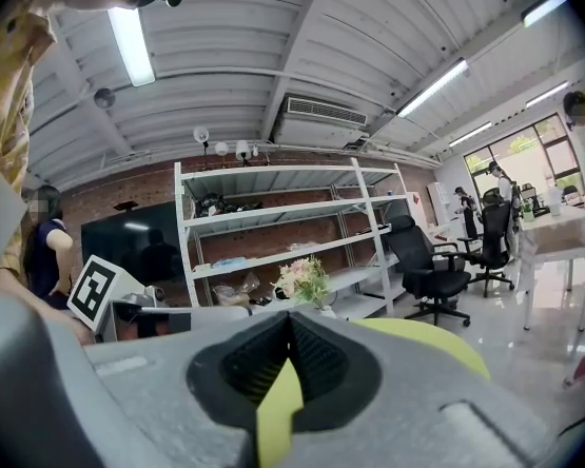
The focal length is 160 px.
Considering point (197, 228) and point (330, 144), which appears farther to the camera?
point (330, 144)

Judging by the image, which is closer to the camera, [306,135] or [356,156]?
[306,135]

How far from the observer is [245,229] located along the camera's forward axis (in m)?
2.06

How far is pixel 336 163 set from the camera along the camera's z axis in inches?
111.19

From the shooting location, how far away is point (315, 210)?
6.018 feet

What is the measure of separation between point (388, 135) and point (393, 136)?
199 mm

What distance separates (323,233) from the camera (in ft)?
8.04

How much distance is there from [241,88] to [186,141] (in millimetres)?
1259

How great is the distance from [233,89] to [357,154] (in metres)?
2.54

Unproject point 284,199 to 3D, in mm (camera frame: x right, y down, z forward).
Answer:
(-121, -502, 2306)

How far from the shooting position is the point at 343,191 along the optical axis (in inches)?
106.78

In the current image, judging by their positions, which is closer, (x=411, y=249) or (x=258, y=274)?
(x=411, y=249)

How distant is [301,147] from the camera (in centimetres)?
244.1

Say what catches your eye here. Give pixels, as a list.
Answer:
- table [429, 343]

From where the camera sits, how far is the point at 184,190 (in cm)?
148.6

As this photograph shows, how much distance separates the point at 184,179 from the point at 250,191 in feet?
2.97

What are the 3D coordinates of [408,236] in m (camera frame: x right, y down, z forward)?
(1.341, 0.029, 1.637)

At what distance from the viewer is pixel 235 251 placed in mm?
1975
